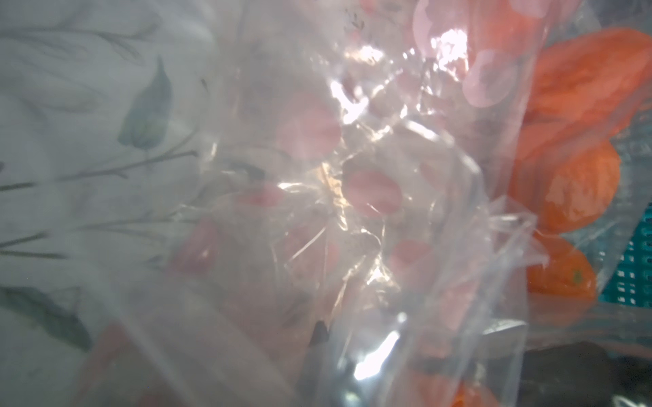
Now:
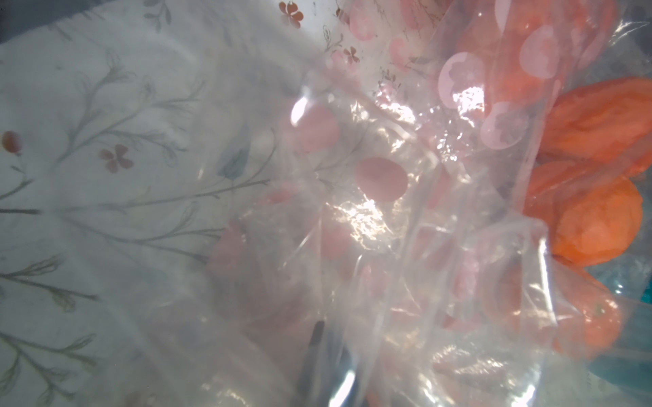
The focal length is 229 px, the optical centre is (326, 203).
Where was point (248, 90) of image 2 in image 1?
[160, 25]
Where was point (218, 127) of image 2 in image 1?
[115, 76]
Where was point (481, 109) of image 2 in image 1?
[464, 58]
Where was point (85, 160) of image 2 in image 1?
out of view
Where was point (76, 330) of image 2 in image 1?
out of view
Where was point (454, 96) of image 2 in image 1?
[433, 41]
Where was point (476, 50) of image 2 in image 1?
out of view
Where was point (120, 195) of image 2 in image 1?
out of view
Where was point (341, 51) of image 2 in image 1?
out of view
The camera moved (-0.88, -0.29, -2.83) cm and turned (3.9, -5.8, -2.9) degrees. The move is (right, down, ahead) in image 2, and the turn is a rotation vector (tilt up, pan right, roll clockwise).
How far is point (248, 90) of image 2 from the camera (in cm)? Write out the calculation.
Match in image 1: (160, 25)
Lens distortion: small, but non-square pixels can throw off triangulation
Depth: about 13.0 cm
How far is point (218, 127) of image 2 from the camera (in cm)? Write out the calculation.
Match in image 1: (115, 76)
Lens distortion: small, but non-square pixels can throw off triangulation
Depth: about 12.2 cm
